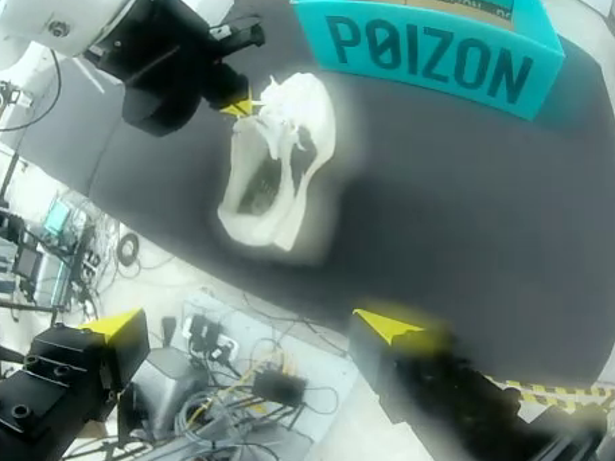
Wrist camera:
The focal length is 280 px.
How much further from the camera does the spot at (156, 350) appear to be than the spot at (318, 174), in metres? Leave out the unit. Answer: 0.597
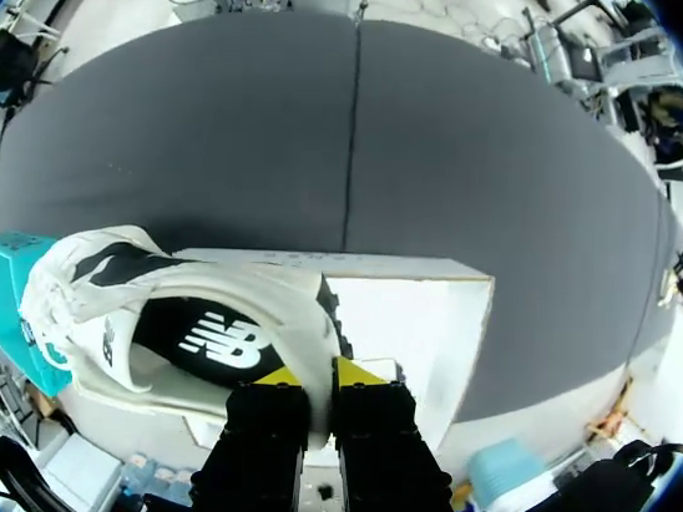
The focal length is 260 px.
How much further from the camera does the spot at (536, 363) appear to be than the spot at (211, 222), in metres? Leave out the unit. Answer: 0.084
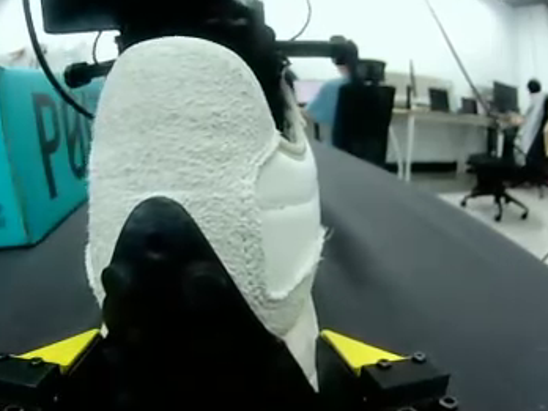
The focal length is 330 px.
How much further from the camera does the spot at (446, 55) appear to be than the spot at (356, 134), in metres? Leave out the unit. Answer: 1.082
